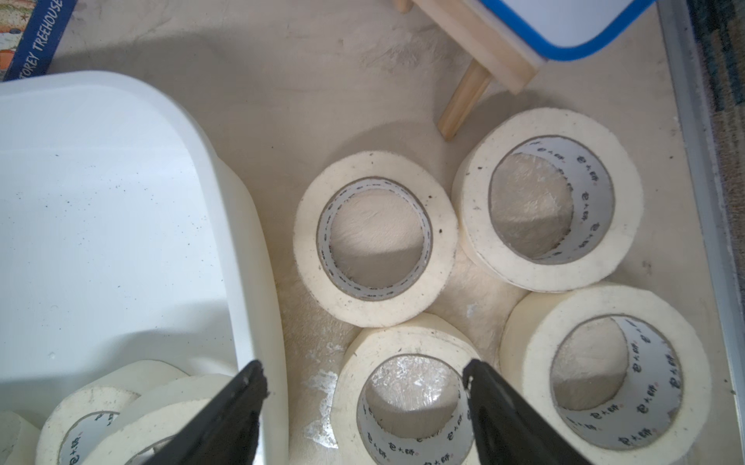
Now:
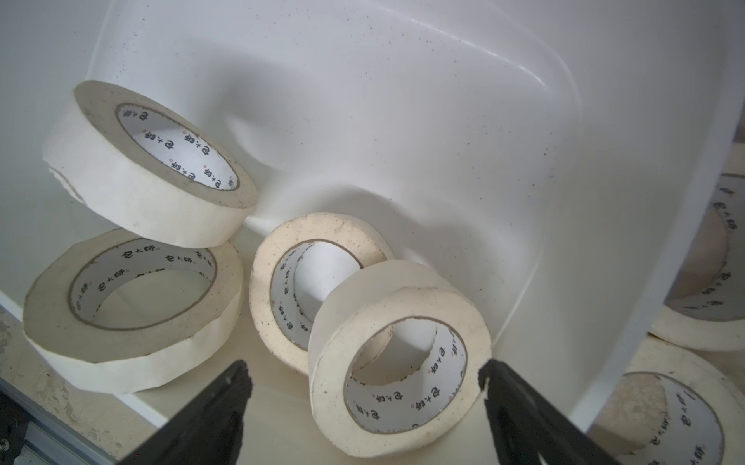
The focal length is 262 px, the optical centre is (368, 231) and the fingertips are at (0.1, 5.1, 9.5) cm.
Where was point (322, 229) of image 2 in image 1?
[78, 408]
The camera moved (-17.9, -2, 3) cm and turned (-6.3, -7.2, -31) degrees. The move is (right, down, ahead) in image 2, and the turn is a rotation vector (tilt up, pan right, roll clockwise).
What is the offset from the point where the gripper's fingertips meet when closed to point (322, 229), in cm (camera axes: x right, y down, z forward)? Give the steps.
In image 1: (78, 408)
Lens distortion: small
Corrected for the turn = (78, 408) rotated by (6.3, 7.2, 31) degrees = (116, 215)
Disparity in x = 116 - 322 = -206 px
Pixels from centre = 116 - 368 = -252 px
Depth = (focal length * move right - pixels from centre * move ahead) / disparity = (262 * (-17.9) - (-252) * 3) / (-206) = (-4689.8 - (-756)) / (-206) = -3933.8 / (-206) = 19.1 cm
Right of the camera = (x - centre x) * depth / focal length = (322 - 368) * 19.1 / 262 = -3.4 cm
Down from the camera = (y - centre y) * depth / focal length = (229 - 231) * 19.1 / 262 = -0.1 cm
From the fingertips = (right, down, depth) - fingertips = (-3.4, -0.1, 19.1) - (0.1, 5.1, 9.5) = (-3.5, -5.2, 9.6) cm
Between the fingers? no
